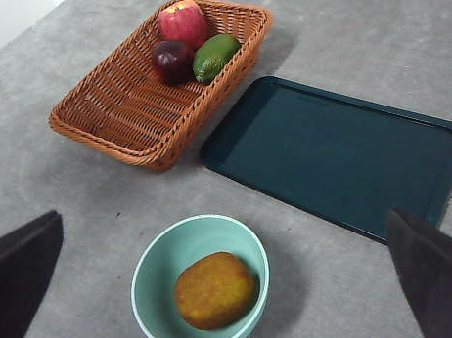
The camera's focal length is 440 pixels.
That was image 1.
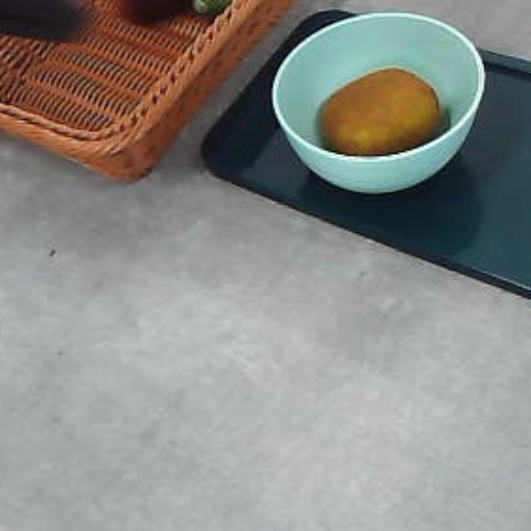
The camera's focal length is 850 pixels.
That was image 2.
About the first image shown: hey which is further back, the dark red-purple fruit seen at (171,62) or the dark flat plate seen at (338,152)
dark red-purple fruit
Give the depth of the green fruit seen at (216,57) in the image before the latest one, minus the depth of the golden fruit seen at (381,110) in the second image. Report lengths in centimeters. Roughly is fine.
9
